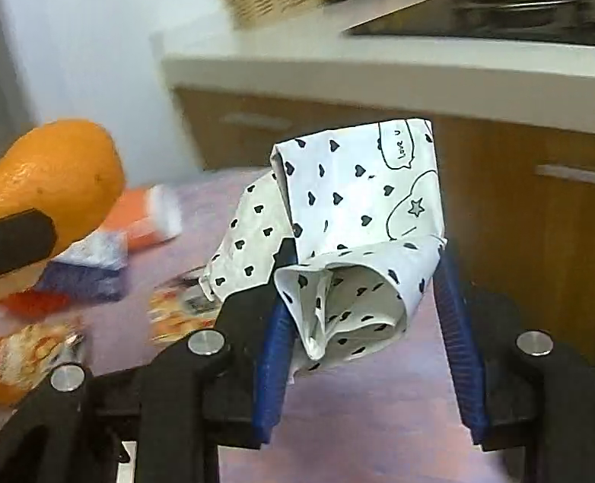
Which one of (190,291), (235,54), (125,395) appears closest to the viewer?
(125,395)

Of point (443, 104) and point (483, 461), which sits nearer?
point (483, 461)

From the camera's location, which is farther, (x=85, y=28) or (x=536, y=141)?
(x=85, y=28)

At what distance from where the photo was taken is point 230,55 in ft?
2.03

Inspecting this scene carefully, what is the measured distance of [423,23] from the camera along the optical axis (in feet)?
1.64

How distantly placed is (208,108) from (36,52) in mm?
301

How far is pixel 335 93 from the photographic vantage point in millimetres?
508

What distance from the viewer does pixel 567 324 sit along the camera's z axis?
477mm

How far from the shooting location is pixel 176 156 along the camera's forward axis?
2.729ft

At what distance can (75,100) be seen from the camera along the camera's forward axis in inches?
26.03

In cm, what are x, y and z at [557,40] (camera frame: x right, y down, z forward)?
(24.9, -18.7, 37.0)

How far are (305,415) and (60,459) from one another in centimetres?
22.3

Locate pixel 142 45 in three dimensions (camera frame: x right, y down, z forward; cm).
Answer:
(-27.2, -31.5, 71.2)

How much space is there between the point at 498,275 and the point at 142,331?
38.6cm

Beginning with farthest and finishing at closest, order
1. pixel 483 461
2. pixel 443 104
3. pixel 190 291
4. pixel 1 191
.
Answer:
pixel 443 104 > pixel 190 291 > pixel 483 461 > pixel 1 191

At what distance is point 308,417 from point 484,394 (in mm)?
212

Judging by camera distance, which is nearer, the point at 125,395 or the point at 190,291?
the point at 125,395

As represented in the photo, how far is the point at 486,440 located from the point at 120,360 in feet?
1.06

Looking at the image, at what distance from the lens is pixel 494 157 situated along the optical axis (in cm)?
42.2

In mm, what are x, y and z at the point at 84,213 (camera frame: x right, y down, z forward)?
(-79, -7, 162)

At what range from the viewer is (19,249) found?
14.2 cm

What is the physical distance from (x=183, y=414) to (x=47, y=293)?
37.6 cm

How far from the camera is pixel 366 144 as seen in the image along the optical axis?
12.5 cm
